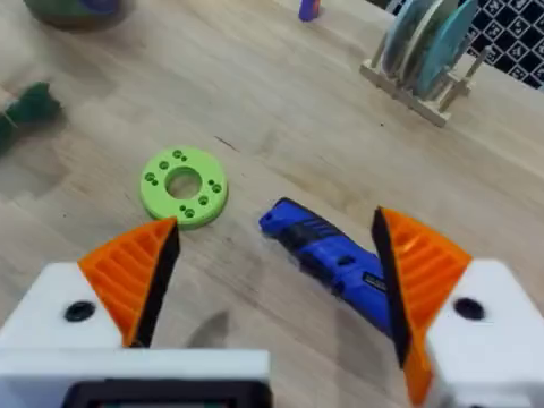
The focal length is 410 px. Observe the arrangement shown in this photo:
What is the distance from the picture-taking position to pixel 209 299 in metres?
0.400

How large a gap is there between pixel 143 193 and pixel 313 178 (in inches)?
7.30

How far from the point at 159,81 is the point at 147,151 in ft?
0.326

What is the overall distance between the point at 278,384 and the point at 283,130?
0.902 feet

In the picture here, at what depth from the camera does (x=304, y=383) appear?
38.1cm

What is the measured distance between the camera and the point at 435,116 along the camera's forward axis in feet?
1.685

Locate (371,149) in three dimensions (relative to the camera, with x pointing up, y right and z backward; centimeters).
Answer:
(6.6, 11.8, -49.6)

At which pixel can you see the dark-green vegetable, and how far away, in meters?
(13, 119), 0.428 meters

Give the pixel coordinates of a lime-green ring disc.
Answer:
(184, 185)

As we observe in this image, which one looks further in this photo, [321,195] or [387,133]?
[387,133]

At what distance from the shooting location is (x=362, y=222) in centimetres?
45.5

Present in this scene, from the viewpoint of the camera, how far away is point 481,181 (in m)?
0.497

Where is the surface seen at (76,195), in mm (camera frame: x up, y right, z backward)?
(9, -203, -426)

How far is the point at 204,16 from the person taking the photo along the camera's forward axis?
54.9 cm

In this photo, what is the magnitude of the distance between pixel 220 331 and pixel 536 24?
1.411 meters

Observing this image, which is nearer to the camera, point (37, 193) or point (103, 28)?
point (37, 193)

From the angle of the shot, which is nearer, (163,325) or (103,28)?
(163,325)

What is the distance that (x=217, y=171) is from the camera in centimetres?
43.5

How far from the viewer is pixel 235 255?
1.383ft

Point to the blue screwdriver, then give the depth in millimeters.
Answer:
(321, 249), 369 millimeters
